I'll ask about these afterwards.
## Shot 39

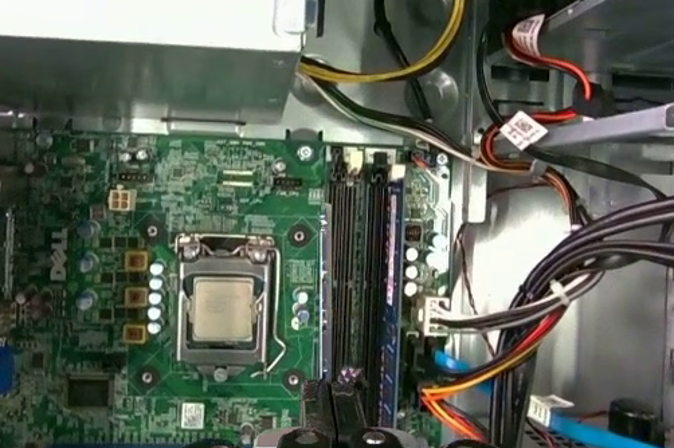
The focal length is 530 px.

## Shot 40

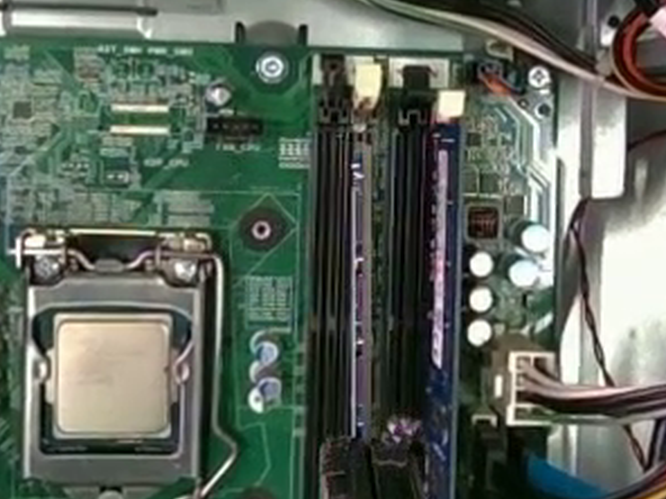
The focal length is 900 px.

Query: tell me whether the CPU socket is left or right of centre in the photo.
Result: left
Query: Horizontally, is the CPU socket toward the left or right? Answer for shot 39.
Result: left
